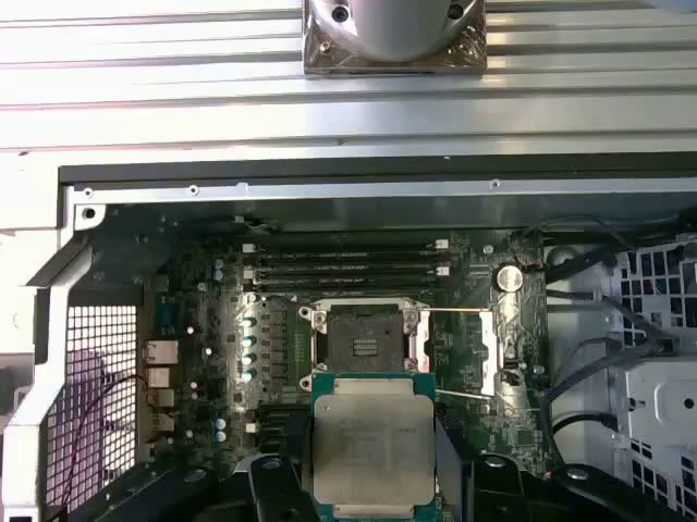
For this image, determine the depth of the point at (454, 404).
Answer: 33.4 cm
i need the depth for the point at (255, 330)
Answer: 34.0 cm
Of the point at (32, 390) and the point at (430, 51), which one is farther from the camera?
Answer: the point at (430, 51)
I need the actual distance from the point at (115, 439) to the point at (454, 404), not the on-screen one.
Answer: 24.0 cm
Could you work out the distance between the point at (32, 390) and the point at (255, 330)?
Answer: 15.8 cm
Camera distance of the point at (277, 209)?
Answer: 28.8 cm
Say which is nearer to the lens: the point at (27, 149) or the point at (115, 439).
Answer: the point at (115, 439)
